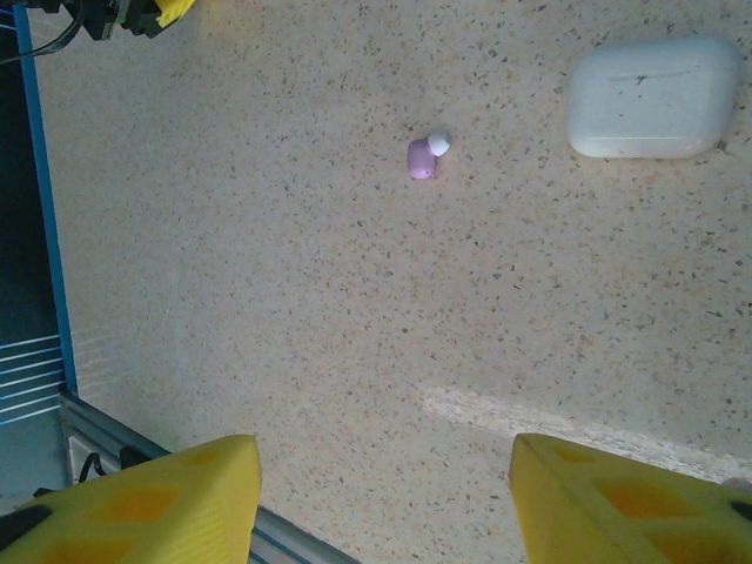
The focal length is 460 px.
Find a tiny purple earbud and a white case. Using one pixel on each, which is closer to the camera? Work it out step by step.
Tiny purple earbud: at (421, 156), depth ≈ 25.0 cm
White case: at (652, 100), depth ≈ 17.6 cm
Compare the depths: 17.6 < 25.0
Answer: white case
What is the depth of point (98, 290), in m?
0.56
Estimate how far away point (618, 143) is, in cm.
18.7
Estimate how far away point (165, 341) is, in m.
0.48
